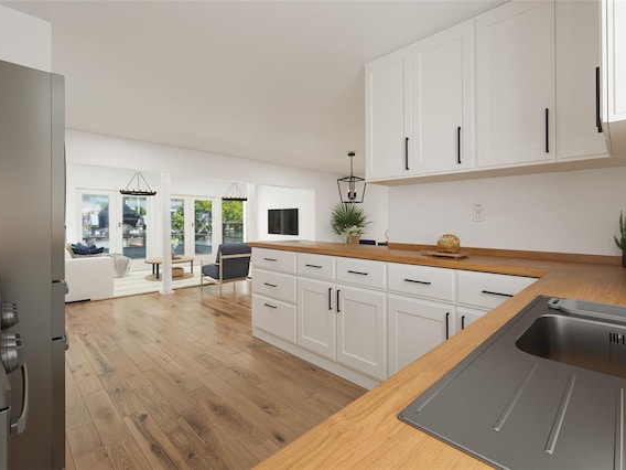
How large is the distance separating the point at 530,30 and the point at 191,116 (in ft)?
10.8

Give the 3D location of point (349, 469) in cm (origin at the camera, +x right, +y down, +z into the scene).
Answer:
(4, 26, 36)

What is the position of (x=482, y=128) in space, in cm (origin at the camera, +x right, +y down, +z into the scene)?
(100, -63, 200)

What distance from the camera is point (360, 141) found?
5.20 m

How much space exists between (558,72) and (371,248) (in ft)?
5.02

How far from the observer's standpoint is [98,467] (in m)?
1.53

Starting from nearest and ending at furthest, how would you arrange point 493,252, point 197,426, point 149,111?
point 197,426, point 493,252, point 149,111

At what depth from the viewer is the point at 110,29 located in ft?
7.00

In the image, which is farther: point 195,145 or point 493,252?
point 195,145

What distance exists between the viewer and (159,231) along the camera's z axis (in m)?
8.25

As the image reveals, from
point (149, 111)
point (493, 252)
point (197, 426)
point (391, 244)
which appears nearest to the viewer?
point (197, 426)

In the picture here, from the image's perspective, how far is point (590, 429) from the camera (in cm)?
45

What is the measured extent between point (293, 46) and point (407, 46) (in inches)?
31.4

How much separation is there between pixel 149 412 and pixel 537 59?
2984mm

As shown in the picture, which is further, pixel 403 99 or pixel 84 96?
pixel 84 96

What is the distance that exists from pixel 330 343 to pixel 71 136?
4.32 meters

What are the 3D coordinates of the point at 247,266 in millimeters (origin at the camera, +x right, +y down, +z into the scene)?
(-1133, 538, 5632)

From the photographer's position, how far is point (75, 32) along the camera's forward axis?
2.17m

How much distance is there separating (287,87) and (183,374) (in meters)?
2.62

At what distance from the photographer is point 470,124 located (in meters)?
2.05

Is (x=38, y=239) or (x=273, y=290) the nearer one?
(x=38, y=239)

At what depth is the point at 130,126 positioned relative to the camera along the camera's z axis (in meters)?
4.17

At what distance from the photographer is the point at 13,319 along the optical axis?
3.71ft
